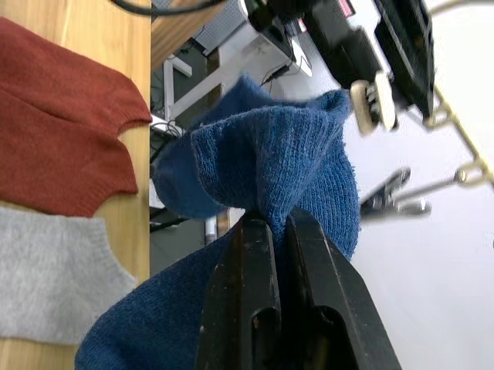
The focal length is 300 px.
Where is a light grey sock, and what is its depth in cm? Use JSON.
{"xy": [62, 277], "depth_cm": 23.3}
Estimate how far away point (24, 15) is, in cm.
29.1
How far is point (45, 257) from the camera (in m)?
0.230
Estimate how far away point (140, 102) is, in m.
0.348
